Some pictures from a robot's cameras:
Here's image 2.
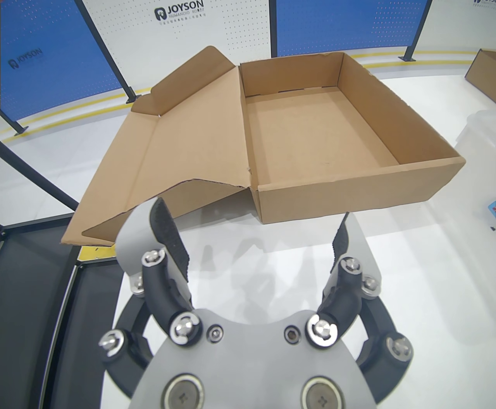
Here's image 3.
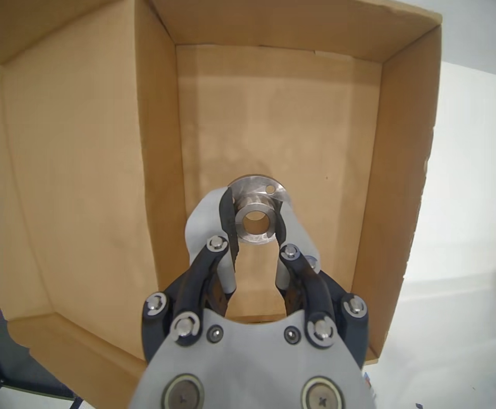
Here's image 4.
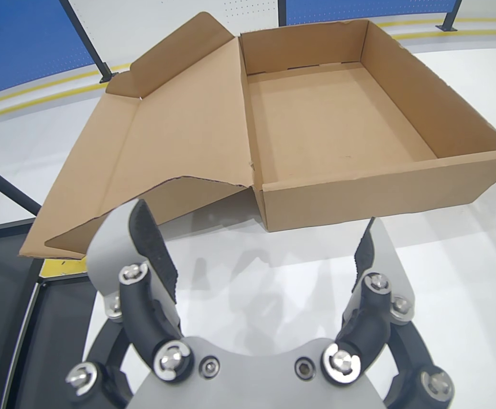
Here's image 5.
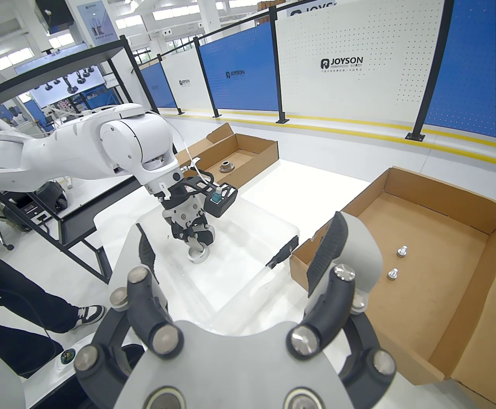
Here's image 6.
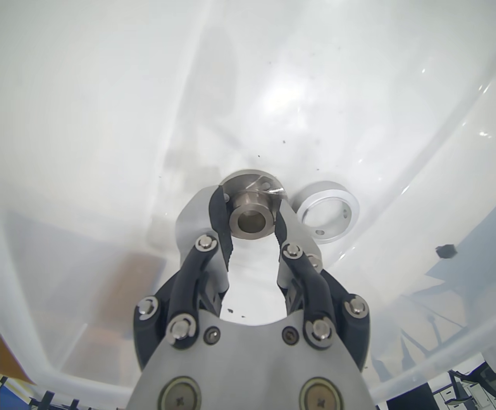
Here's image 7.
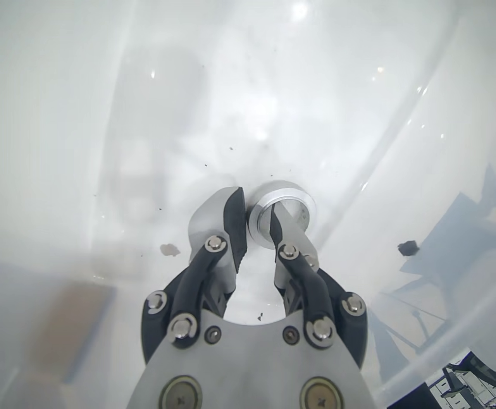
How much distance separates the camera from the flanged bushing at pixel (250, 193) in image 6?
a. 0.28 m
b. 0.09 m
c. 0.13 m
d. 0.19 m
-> c. 0.13 m
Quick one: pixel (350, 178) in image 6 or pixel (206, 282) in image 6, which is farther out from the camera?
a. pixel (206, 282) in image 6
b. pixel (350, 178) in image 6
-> b. pixel (350, 178) in image 6
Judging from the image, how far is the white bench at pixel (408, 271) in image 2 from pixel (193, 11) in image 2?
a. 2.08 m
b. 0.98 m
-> a. 2.08 m
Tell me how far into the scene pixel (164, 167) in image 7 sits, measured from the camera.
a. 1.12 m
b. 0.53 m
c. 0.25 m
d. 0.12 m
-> d. 0.12 m
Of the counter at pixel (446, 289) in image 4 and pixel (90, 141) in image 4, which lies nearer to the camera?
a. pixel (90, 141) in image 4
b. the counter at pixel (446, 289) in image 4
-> b. the counter at pixel (446, 289) in image 4
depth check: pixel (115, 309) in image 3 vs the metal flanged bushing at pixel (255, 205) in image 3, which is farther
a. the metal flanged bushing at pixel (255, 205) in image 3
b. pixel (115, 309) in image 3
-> b. pixel (115, 309) in image 3
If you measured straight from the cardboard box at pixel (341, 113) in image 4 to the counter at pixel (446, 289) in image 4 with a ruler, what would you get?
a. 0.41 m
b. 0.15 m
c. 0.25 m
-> c. 0.25 m
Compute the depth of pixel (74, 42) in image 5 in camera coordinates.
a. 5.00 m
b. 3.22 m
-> b. 3.22 m
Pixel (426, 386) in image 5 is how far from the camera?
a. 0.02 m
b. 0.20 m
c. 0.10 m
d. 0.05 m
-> b. 0.20 m
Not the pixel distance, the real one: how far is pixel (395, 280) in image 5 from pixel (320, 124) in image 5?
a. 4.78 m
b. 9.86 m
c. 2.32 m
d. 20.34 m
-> c. 2.32 m
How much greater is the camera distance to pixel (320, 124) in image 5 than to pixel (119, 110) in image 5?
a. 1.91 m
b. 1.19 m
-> a. 1.91 m
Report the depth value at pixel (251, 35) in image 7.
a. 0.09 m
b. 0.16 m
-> a. 0.09 m
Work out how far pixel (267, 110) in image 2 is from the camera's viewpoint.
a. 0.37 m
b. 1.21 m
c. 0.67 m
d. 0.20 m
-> a. 0.37 m
